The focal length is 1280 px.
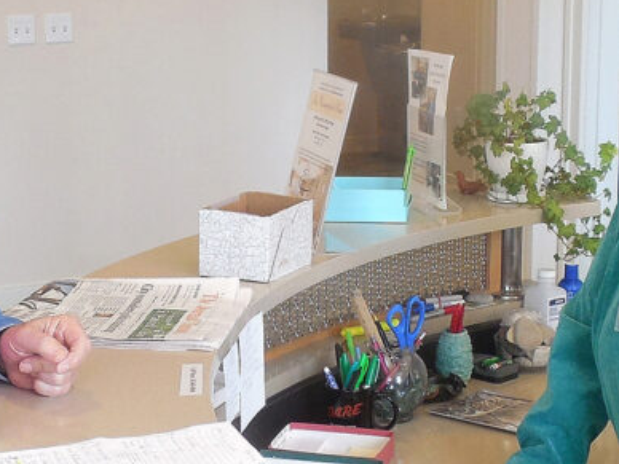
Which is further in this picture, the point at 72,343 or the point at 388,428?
the point at 388,428

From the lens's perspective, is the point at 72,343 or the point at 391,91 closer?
the point at 72,343

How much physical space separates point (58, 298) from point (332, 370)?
587 mm

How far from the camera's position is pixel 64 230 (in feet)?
18.5

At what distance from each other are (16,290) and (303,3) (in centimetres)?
187

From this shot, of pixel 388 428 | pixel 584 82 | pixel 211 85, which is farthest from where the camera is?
pixel 211 85

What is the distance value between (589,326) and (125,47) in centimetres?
393

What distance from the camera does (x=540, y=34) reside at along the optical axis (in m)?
4.97

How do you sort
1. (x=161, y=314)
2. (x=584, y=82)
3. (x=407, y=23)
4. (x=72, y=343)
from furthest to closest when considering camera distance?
(x=407, y=23), (x=584, y=82), (x=161, y=314), (x=72, y=343)

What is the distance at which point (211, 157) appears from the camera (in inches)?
232

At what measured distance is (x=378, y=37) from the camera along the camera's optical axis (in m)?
7.87

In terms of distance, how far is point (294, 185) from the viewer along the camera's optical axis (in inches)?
103

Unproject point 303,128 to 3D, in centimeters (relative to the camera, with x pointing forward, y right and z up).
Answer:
(264, -1, 21)

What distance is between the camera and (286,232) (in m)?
2.23

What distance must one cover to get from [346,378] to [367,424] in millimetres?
98

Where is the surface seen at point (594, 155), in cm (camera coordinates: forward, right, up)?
(501, 109, 29)

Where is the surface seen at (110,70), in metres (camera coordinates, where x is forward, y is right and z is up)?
(5.58, -0.87, 0.71)

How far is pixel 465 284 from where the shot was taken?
291 cm

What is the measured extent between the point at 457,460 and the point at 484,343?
1.85ft

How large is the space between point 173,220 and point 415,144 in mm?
3144

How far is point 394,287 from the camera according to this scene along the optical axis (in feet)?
8.99

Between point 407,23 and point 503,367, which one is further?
point 407,23

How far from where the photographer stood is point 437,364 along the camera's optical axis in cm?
264
